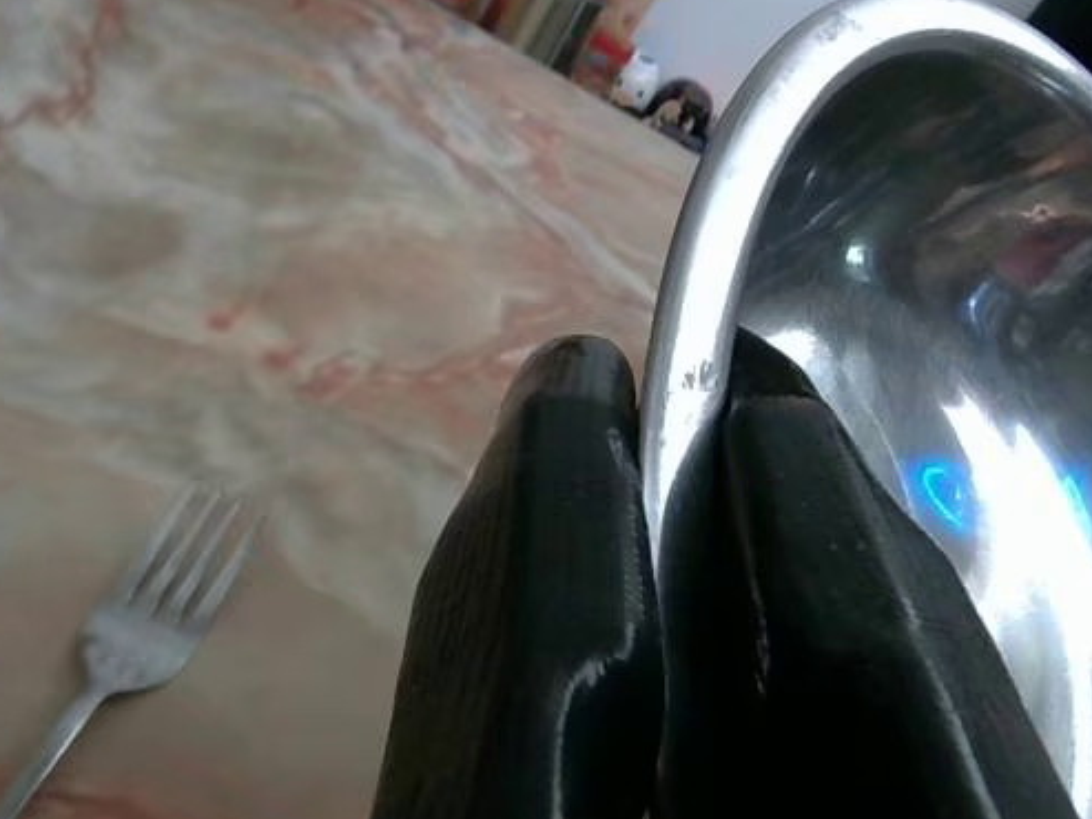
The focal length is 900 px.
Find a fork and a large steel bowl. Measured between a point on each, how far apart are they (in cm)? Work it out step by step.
Fork: at (129, 649), depth ≈ 19.0 cm
Large steel bowl: at (971, 370), depth ≈ 17.1 cm
Difference in the image plane ≈ 18.1 cm
Depth difference = 19.0 - 17.1 = 1.9 cm
Total distance = √(difference in the image plane² + depth difference²) = √(18.1² + 1.9²) = 18.2 cm
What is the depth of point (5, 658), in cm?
17.8
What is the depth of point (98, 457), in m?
0.229
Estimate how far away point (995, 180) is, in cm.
15.3
